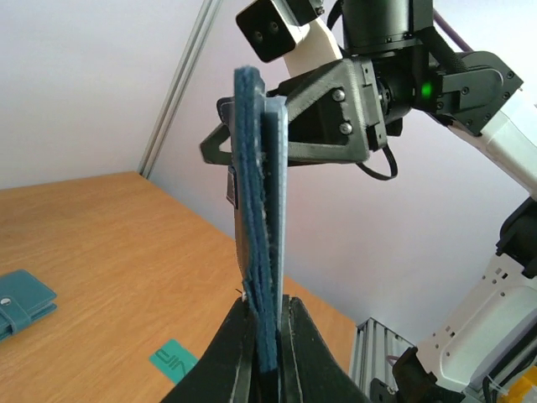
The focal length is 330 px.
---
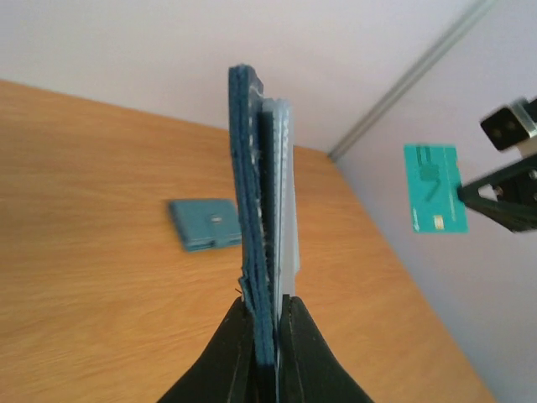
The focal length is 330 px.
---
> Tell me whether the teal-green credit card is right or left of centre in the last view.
right
